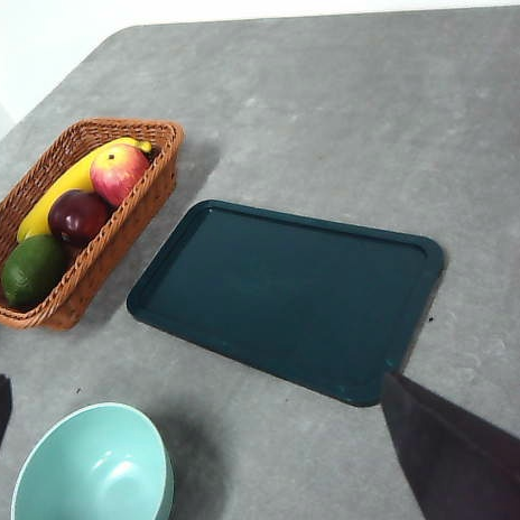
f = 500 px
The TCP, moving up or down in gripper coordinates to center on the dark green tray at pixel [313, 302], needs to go 11.4 cm down.
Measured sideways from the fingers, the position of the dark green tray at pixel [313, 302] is 10.1 cm to the right.
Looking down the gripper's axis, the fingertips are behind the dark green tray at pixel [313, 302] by 29.3 cm.
